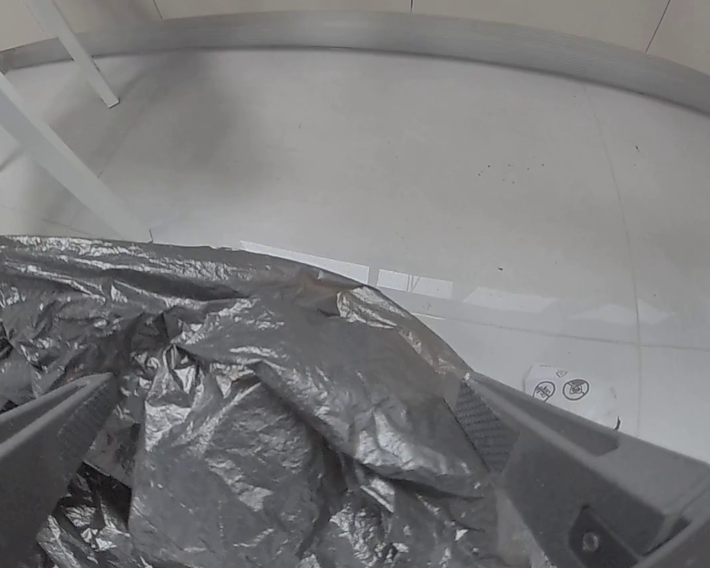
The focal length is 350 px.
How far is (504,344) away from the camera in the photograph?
0.380m

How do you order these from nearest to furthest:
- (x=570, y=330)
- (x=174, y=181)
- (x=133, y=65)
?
(x=570, y=330) < (x=174, y=181) < (x=133, y=65)

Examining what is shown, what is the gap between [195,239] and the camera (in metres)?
0.423

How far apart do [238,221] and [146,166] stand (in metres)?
0.211

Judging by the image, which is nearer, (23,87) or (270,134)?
(270,134)

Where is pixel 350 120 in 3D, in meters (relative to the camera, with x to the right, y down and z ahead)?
(0.000, -0.245, 0.490)

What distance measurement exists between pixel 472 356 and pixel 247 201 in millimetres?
333

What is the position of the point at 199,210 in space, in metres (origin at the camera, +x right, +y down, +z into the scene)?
(-0.212, -0.097, 0.438)

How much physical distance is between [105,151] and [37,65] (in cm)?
64.7

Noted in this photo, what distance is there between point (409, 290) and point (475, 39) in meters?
0.447

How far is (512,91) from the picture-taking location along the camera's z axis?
509mm

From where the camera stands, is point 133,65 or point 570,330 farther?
point 133,65

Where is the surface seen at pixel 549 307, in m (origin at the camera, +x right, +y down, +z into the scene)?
(0.223, 0.033, 0.391)

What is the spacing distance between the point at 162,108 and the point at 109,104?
0.142 m

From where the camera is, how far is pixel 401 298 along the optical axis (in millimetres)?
418

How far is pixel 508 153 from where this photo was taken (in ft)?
1.524

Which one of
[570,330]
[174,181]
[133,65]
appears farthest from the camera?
[133,65]

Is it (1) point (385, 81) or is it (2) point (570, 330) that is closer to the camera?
(2) point (570, 330)

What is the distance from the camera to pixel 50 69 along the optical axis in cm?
59.7

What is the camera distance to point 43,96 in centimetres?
55.4

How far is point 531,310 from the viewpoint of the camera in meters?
0.391

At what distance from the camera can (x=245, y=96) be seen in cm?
51.6

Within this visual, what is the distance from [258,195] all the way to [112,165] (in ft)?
0.955
